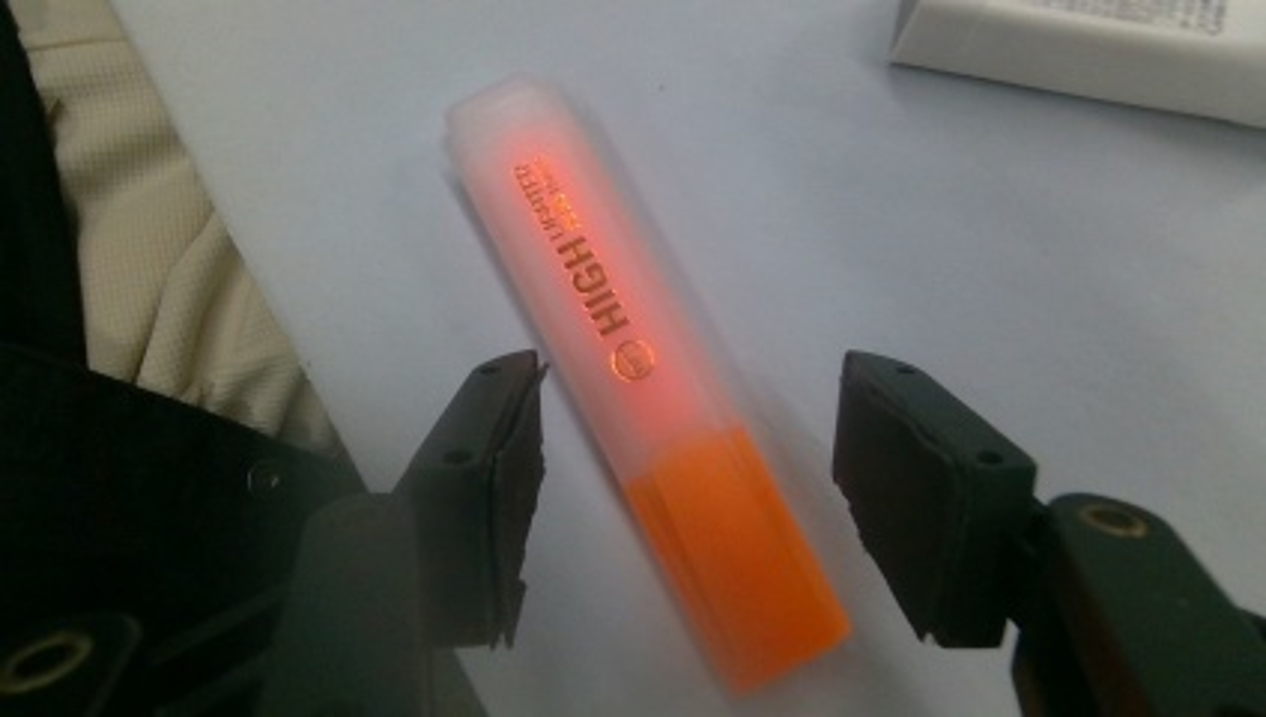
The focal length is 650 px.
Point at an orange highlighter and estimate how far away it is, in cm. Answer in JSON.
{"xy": [756, 601], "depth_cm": 11.2}
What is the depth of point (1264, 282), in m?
0.130
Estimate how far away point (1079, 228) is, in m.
0.133
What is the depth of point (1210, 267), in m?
0.131
